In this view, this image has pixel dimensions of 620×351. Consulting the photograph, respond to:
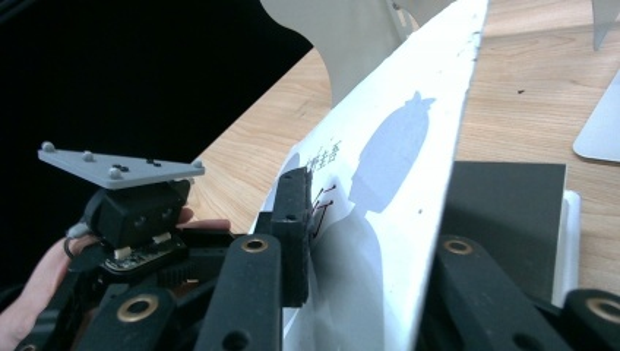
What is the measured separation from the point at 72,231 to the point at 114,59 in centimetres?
69.1

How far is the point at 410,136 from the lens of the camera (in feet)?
0.298

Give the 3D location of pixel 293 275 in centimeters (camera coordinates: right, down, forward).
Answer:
(-0.4, 2.7, 8.4)

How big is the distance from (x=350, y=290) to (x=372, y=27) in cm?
34.3

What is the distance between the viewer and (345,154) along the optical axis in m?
0.147

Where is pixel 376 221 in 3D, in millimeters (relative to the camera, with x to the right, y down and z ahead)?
(18, 12, 85)

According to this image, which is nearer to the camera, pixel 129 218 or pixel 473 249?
pixel 473 249

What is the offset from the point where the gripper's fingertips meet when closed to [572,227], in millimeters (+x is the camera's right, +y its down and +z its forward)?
(119, 19, 40)

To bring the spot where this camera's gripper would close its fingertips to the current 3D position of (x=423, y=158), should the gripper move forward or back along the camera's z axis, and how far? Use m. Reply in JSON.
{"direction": "back", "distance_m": 0.031}

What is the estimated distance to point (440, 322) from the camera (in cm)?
6.6

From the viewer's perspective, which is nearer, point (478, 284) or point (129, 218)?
point (478, 284)

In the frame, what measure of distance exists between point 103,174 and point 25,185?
80.0 cm

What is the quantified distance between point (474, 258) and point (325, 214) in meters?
0.063

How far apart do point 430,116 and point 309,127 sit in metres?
0.294

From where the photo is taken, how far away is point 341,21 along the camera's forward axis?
1.088ft

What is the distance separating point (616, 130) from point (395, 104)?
144 millimetres

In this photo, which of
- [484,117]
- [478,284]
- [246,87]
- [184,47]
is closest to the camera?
[478,284]

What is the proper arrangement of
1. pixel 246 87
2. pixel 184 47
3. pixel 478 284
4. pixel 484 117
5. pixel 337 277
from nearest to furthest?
pixel 478 284 → pixel 337 277 → pixel 484 117 → pixel 184 47 → pixel 246 87

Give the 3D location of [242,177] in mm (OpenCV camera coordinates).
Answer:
(-81, 3, 384)

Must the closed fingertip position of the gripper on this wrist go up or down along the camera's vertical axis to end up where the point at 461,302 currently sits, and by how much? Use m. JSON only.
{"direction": "down", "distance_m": 0.017}

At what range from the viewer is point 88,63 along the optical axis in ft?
2.356

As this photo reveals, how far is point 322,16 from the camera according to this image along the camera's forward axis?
31.9 centimetres

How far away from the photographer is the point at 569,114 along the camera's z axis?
196 millimetres

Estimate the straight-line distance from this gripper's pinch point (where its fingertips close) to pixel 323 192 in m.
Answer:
0.035

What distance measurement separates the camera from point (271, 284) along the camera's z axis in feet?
0.203

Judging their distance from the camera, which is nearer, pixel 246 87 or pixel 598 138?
pixel 598 138

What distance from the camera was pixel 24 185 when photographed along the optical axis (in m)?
0.743
